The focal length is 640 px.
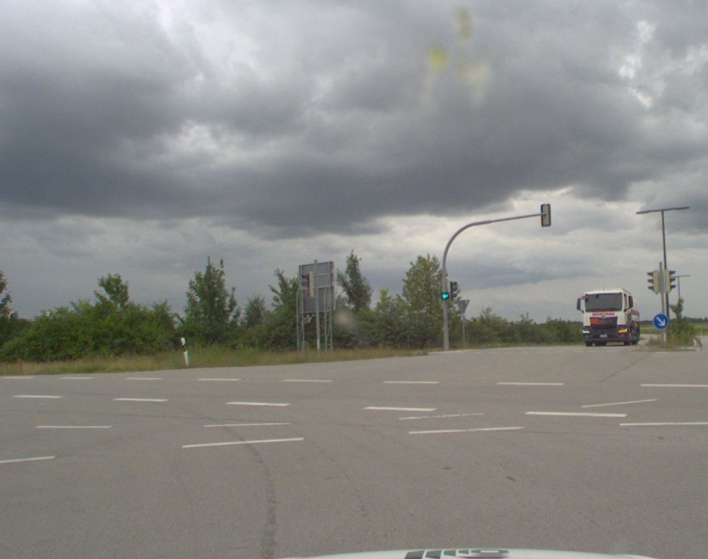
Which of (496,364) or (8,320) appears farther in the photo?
(8,320)

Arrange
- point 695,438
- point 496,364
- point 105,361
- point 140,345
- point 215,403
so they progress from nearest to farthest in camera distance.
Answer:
point 695,438 → point 215,403 → point 496,364 → point 105,361 → point 140,345

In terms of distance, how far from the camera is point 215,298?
117 ft

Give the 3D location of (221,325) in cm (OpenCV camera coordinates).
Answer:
(-664, 247, 3495)

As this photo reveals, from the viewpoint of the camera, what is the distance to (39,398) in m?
15.6

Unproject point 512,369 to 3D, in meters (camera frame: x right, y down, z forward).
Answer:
(4.35, 2.39, 16.73)

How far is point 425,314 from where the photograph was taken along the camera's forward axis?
35.0 m

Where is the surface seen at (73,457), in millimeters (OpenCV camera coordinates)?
(-3213, 2072, 8014)

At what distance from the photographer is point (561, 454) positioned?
6335 millimetres

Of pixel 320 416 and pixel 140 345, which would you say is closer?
pixel 320 416

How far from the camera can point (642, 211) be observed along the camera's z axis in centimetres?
3059

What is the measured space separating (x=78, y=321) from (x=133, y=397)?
68.2 feet

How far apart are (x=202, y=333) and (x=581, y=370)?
2323cm

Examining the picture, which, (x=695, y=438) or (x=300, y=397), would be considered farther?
(x=300, y=397)

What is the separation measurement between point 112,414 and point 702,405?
9.84 metres

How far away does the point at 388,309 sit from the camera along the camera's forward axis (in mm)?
34395

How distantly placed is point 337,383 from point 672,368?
27.1 ft

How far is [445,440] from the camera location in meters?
7.51

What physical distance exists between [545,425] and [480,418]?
103cm

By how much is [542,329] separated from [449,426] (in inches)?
1862

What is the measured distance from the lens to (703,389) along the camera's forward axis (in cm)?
1060

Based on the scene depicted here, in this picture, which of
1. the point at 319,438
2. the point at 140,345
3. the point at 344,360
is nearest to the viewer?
the point at 319,438

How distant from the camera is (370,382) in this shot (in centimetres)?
1504
